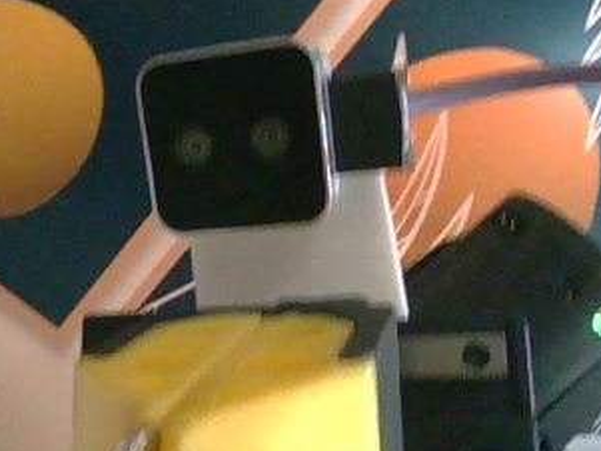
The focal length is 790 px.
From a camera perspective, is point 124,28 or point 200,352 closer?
point 200,352

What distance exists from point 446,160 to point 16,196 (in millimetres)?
355

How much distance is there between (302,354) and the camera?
125 mm

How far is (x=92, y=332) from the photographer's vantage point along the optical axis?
18.5 centimetres

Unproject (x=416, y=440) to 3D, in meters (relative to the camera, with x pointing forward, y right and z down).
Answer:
(0.170, 0.024, 0.045)

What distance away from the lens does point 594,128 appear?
2.280ft

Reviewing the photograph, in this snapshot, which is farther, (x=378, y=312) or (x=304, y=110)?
(x=304, y=110)

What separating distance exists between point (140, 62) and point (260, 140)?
47.1 cm

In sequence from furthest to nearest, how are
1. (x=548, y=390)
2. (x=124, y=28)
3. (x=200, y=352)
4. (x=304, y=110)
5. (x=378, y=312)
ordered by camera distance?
1. (x=124, y=28)
2. (x=548, y=390)
3. (x=304, y=110)
4. (x=378, y=312)
5. (x=200, y=352)

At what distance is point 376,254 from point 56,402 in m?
0.54

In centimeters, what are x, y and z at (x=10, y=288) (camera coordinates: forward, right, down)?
(63.2, -24.1, 5.2)

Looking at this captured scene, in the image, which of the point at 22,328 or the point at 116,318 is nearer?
the point at 116,318

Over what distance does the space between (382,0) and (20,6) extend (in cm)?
28.5

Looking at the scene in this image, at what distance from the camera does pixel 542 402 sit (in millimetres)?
247

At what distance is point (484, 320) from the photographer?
0.18 metres

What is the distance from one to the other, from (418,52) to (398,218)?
135 mm

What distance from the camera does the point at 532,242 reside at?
248 millimetres

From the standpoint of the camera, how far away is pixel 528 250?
0.811 ft

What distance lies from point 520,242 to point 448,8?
1.467ft

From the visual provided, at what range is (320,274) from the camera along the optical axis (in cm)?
19.1

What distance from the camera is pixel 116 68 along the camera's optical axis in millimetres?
621

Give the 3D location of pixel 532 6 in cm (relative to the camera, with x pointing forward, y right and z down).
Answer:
(66.8, 18.1, -17.3)

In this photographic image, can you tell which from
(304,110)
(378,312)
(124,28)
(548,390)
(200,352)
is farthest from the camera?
(124,28)
